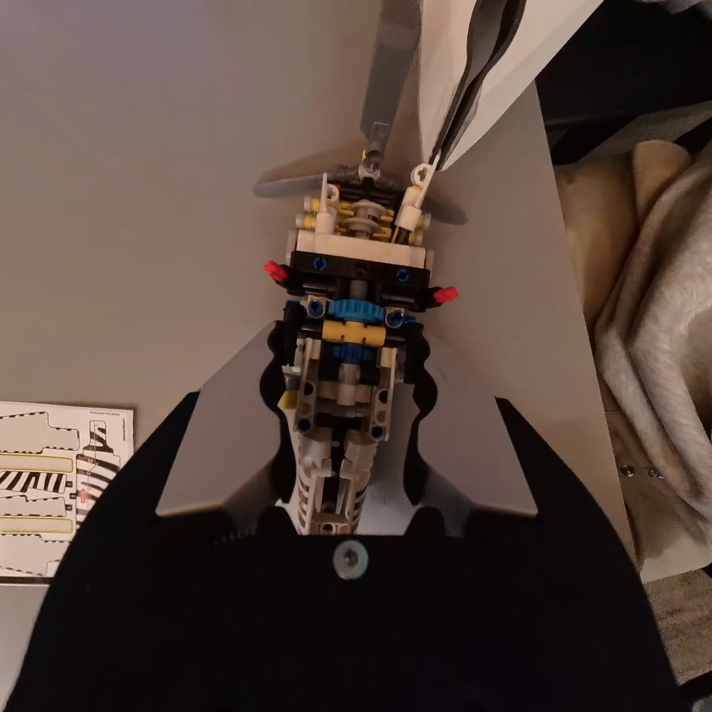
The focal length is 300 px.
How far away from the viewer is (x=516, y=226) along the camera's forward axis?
0.576 feet

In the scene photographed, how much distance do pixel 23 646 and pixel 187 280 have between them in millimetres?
230

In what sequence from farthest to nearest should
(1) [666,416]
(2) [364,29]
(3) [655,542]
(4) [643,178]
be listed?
(3) [655,542]
(4) [643,178]
(1) [666,416]
(2) [364,29]

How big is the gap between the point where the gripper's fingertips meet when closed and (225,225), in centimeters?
9.3

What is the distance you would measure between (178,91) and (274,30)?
61 millimetres

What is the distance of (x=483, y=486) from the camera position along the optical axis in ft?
0.217

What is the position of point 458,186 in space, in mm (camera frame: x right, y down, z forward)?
(59, -98, 172)

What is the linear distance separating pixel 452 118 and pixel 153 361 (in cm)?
18.1

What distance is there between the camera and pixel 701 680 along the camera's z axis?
10.39 inches

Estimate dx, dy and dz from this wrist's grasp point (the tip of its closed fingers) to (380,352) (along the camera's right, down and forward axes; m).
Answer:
(0.010, 0.013, -0.035)

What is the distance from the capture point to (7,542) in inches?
6.57

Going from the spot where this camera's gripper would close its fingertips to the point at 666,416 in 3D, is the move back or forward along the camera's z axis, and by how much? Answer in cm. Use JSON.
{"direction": "forward", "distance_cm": 5.7}

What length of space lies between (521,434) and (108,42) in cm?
26.2

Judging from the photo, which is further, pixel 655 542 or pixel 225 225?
pixel 655 542

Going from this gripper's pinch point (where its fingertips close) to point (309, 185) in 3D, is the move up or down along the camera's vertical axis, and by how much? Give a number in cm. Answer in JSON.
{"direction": "up", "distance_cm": 8.0}

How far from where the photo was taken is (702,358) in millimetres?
196

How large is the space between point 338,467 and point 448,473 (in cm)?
6.9

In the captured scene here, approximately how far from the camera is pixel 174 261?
164mm

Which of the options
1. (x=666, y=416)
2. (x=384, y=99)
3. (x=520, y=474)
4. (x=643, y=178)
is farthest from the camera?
(x=643, y=178)

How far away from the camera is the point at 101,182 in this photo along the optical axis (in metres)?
0.159

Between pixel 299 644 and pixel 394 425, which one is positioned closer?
pixel 299 644

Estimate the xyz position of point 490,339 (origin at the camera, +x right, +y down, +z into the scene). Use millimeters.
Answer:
(81, -10, 179)

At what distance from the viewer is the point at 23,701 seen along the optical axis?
0.130 ft

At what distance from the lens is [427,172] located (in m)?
0.113

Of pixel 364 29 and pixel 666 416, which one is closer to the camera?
pixel 364 29

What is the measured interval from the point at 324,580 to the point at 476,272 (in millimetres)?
171

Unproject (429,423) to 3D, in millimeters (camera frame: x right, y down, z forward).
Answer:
(20, 18, 81)
